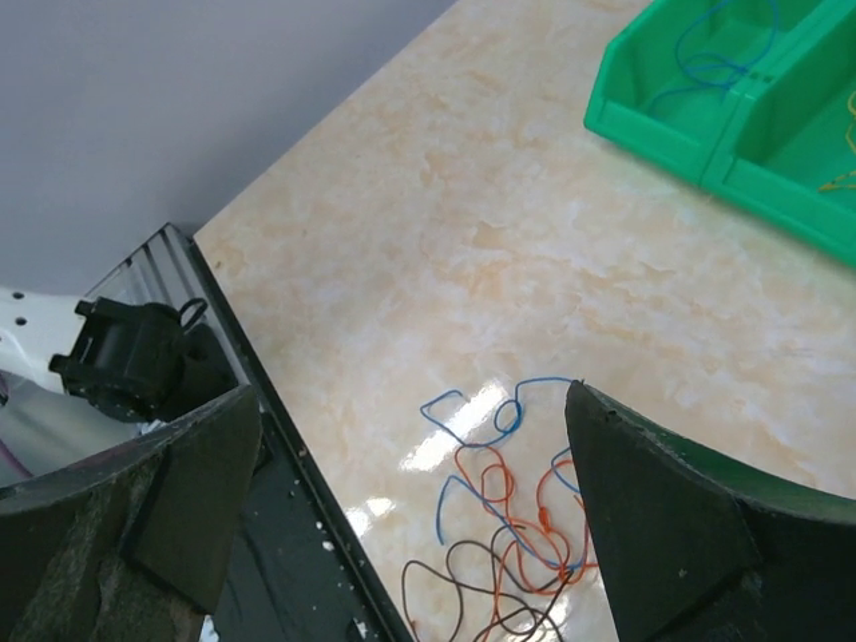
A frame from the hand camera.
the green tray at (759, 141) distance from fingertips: 14 inches.
